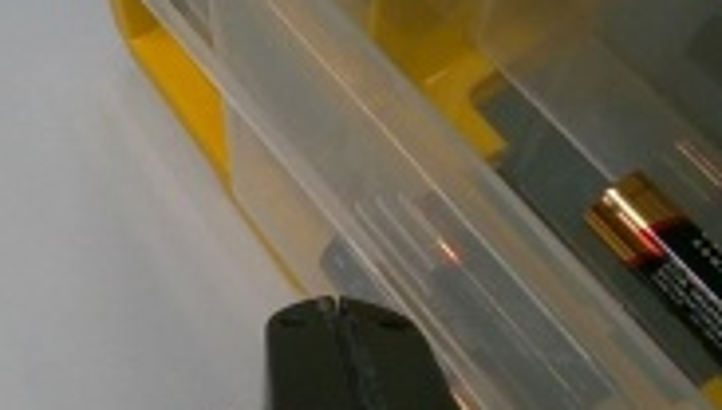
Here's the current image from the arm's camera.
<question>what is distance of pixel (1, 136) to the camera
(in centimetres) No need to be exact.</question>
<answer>33 centimetres</answer>
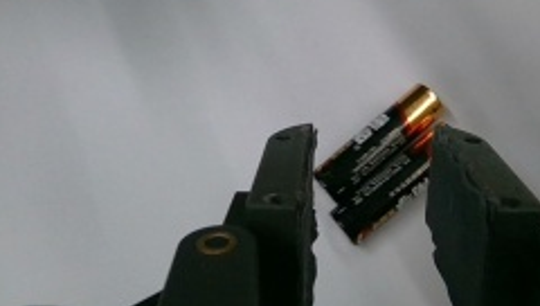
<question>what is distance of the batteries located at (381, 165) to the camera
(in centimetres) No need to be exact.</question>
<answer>16 centimetres</answer>
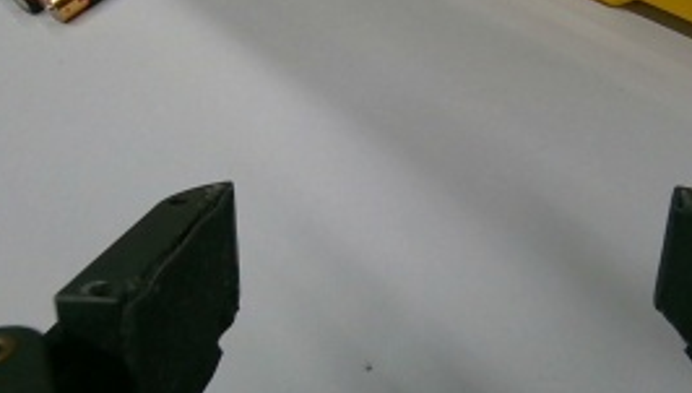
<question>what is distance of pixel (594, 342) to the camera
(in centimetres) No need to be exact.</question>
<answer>15 centimetres</answer>
